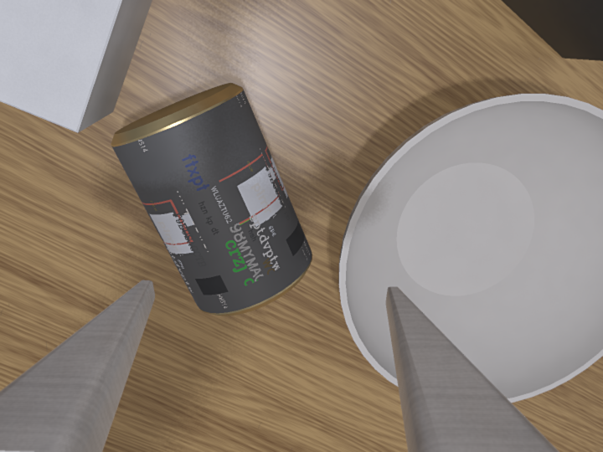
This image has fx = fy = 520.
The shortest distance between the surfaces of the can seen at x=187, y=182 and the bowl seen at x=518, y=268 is 16mm.
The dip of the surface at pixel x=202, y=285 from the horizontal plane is 38 deg.
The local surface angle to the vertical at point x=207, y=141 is 70 deg.
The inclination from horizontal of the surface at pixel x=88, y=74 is 0 deg.
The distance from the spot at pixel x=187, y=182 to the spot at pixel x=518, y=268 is 241mm.
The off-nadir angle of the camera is 21 deg.
